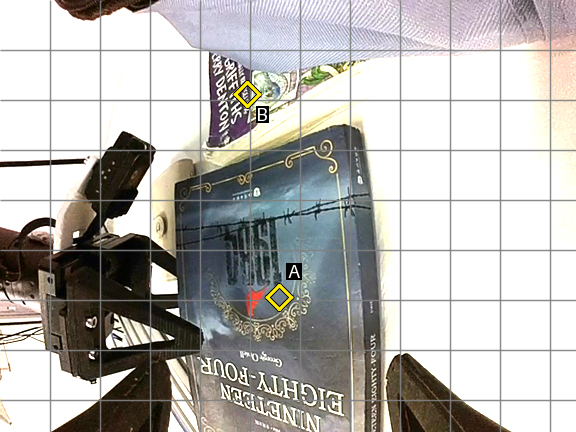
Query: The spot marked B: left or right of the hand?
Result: left
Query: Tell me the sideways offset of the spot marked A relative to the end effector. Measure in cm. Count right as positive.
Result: -0.3
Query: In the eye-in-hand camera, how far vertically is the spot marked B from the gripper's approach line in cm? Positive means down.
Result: -7.4
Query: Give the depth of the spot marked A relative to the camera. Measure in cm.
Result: 16.9
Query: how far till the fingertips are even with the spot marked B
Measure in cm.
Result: 13.7
